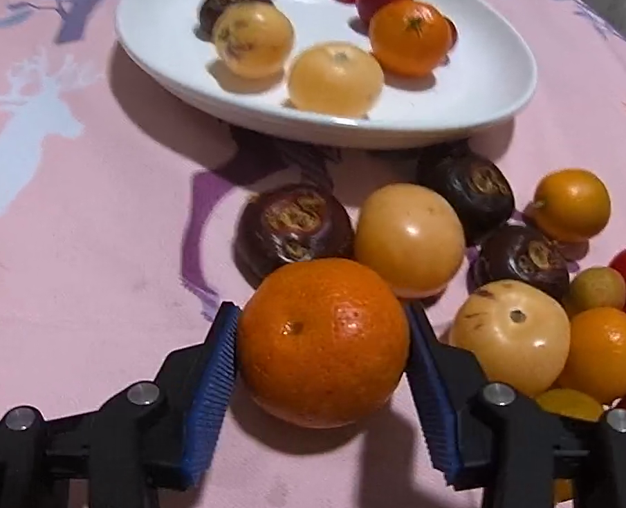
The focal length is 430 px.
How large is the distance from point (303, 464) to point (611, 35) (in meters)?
0.561

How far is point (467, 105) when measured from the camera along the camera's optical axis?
0.215 metres

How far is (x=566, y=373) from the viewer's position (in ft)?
0.402

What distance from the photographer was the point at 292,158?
0.188m

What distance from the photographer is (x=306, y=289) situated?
106mm

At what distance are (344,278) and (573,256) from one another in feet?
0.451

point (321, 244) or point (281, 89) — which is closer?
point (321, 244)

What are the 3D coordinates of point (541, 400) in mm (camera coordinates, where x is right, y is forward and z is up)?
(69, 112, -47)

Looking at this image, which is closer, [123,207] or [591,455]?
[591,455]

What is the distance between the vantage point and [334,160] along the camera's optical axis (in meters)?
0.191

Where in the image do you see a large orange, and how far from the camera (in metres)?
[324,341], 0.098 metres

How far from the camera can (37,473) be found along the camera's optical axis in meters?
0.057

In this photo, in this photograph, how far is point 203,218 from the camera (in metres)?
0.161

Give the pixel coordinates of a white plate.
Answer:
(492, 99)

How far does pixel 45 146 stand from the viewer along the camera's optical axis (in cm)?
17.2

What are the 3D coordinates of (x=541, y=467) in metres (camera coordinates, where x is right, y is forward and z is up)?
(0.038, 0.058, -0.038)

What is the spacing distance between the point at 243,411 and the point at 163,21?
0.225 metres

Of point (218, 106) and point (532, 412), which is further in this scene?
point (218, 106)

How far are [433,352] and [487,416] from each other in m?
0.024
